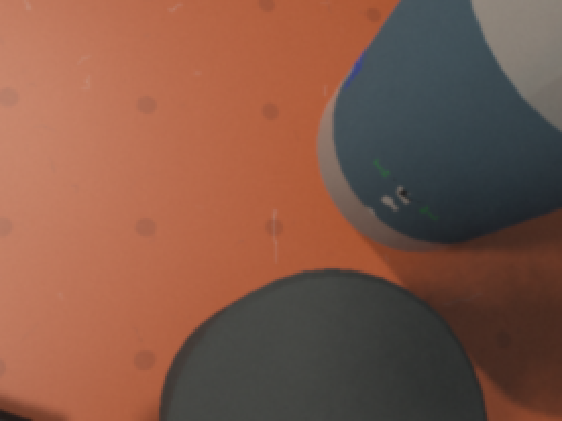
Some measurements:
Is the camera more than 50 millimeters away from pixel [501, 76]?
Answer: yes
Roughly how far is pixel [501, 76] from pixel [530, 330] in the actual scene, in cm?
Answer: That's roughly 10.2 centimeters.
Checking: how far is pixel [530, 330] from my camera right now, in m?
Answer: Maybe 0.162 meters.
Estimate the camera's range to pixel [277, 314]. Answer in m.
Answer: Depth: 0.095 meters.
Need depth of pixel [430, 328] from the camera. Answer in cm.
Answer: The camera is 10.0 centimeters from pixel [430, 328].
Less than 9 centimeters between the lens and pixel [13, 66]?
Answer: no
